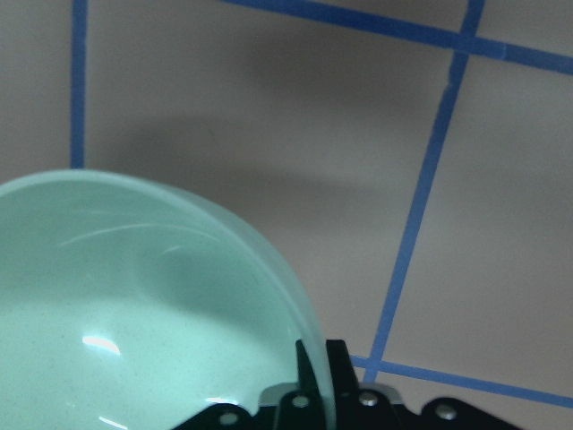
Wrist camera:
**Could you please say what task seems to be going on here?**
The black gripper seems to be picking up or moving a pale green dish.

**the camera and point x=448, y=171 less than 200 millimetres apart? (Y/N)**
N.

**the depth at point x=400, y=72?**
254 millimetres.

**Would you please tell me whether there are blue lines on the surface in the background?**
Yes, blue lines cross the surface in the background.

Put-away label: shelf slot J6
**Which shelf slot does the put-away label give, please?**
The put-away label gives shelf slot J6.

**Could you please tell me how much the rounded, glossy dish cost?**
I'm sorry, but the price of the dish can't be told from this photo.

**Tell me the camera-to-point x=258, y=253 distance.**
178 millimetres.

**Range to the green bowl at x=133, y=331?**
171 millimetres.

